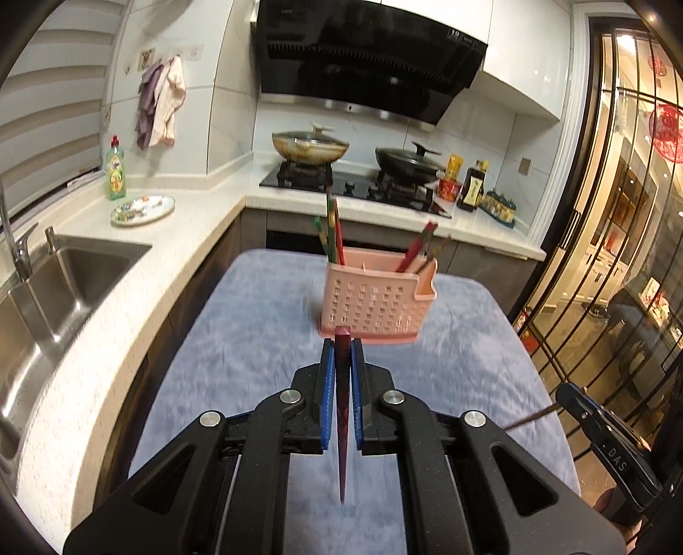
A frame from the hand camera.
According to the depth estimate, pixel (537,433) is 30.0 cm from the camera.
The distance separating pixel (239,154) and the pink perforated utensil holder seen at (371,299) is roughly 101.2 cm.
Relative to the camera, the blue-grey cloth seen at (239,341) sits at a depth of 40.0 cm.
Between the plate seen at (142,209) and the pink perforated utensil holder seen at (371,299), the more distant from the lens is the plate.
